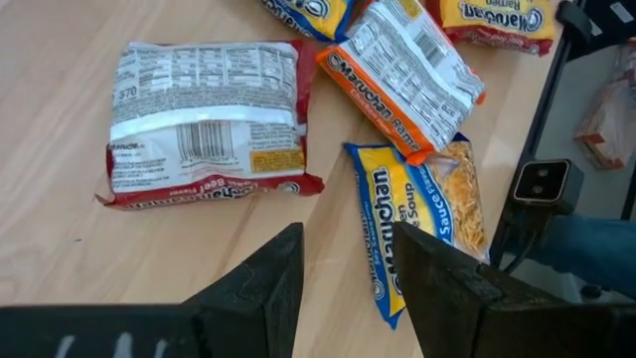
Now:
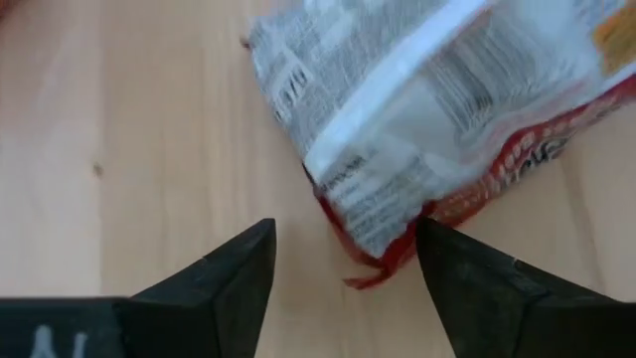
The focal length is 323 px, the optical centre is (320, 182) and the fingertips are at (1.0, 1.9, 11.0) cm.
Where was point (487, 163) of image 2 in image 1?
[194, 181]
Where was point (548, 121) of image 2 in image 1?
[228, 178]
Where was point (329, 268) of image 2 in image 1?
[93, 183]
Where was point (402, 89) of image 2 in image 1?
[167, 128]
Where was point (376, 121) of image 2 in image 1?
[151, 133]
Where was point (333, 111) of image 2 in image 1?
[136, 115]
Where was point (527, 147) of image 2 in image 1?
[220, 185]
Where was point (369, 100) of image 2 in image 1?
[152, 123]
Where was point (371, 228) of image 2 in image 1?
[121, 177]
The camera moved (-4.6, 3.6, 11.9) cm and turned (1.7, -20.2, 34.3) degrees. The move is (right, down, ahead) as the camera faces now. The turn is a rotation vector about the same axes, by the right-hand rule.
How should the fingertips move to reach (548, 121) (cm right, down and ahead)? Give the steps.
Same point in image 1: (228, 178)
Lens distortion: small
Corrected for the turn = (228, 178) rotated by (-1.7, 20.2, -34.3) degrees = (354, 205)
Shift in x = 354 - 548 = -194 px
Pixels from centre = 354 - 320 = 34 px
Depth = (focal length * move right - pixels from centre * move ahead) / shift = (323 * (-4.6) - 34 * 11.9) / (-194) = (-1485.8 - 404.6) / (-194) = -1890.4 / (-194) = 9.7 cm
Right of the camera = (x - centre x) * depth / focal length = (548 - 320) * 9.7 / 323 = 6.8 cm
Down from the camera = (y - centre y) * depth / focal length = (121 - 182) * 9.7 / 323 = -1.8 cm
Offset = (right, down, depth) - fingertips = (6.8, -1.8, 9.7) - (1.0, 1.9, 11.0) = (5.8, -3.7, -1.3) cm
Would the fingertips close on that exact spot? no
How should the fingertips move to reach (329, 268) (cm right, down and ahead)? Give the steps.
Same point in image 1: (93, 183)
Lens distortion: small
Corrected for the turn = (93, 183) rotated by (-1.7, 20.2, -34.3) degrees = (263, 271)
Shift in x = 263 - 329 = -66 px
Pixels from centre = 263 - 320 = -57 px
Depth = (focal length * move right - pixels from centre * move ahead) / shift = (323 * (-4.6) - (-57) * 11.9) / (-66) = (-1485.8 - (-678.3)) / (-66) = -807.5 / (-66) = 12.2 cm
Right of the camera = (x - centre x) * depth / focal length = (329 - 320) * 12.2 / 323 = 0.3 cm
Down from the camera = (y - centre y) * depth / focal length = (268 - 182) * 12.2 / 323 = 3.2 cm
Offset = (right, down, depth) - fingertips = (0.3, 3.2, 12.2) - (1.0, 1.9, 11.0) = (-0.7, 1.3, 1.2) cm
Would the fingertips close on that exact spot? maybe
